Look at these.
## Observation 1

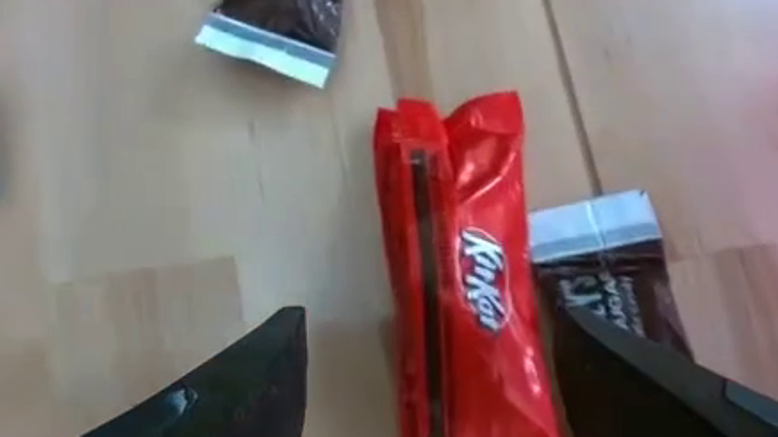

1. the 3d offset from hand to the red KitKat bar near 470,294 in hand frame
0.6 cm right, 0.2 cm up, 1.3 cm forward.
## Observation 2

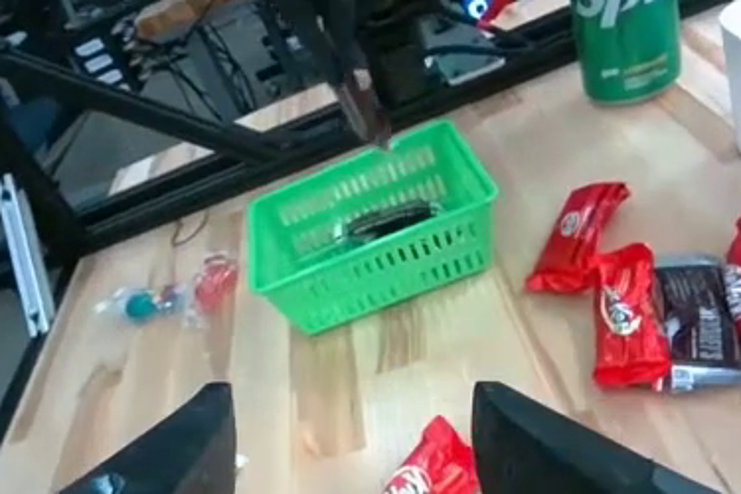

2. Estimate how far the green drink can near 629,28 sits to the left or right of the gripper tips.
20.0 cm right.
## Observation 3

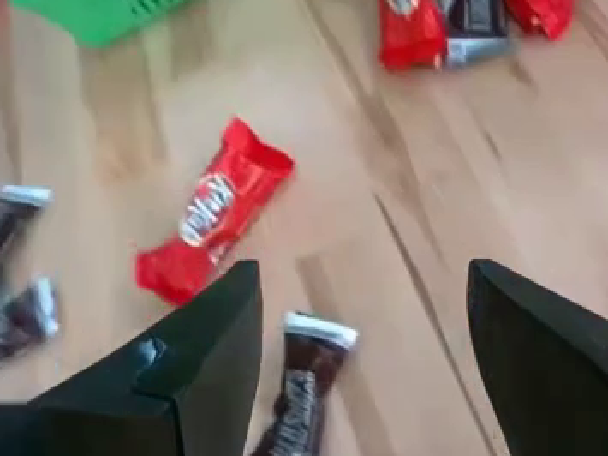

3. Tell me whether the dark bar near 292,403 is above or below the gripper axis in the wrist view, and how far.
9.1 cm down.
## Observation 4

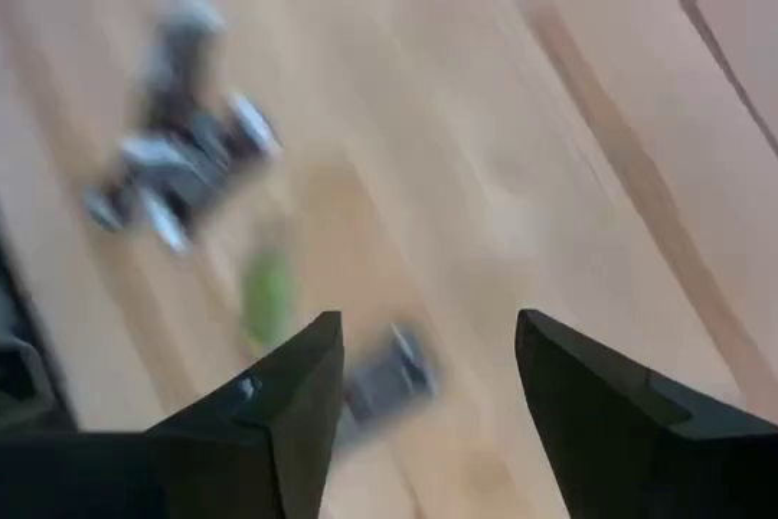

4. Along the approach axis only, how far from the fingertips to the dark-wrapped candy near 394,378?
6.6 cm.
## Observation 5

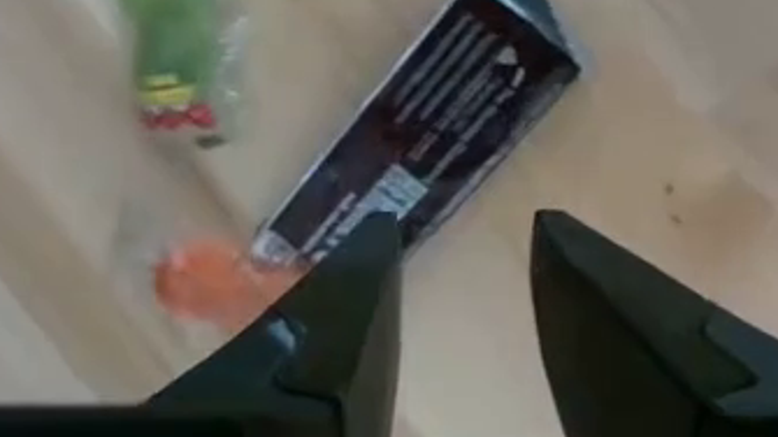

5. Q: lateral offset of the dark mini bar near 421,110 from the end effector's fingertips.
0.8 cm left.
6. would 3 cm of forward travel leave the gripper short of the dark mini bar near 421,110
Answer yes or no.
Yes.
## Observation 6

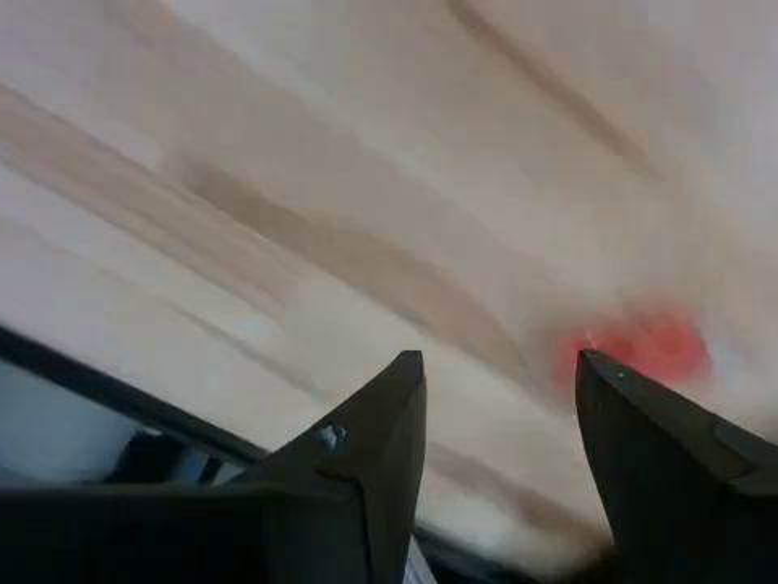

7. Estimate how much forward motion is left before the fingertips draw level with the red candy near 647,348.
5.6 cm.
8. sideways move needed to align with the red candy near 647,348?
4.9 cm right.
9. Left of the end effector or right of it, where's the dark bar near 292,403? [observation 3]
Left.
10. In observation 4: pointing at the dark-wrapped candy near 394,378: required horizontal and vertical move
1.2 cm left, 5.9 cm down.
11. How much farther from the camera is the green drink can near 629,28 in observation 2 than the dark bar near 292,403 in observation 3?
21.0 cm.
